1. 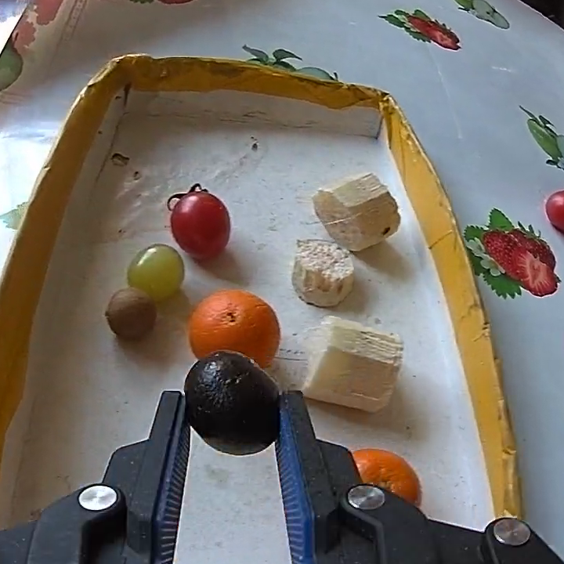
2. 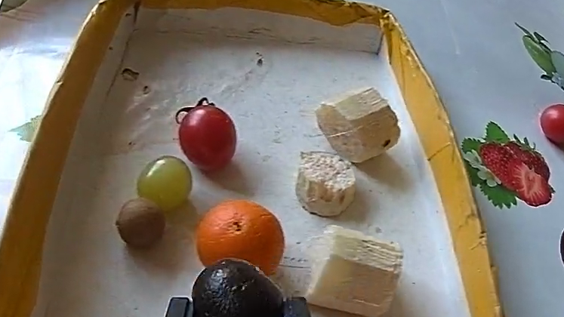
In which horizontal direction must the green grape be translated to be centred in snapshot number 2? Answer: right
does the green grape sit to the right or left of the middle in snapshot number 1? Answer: left
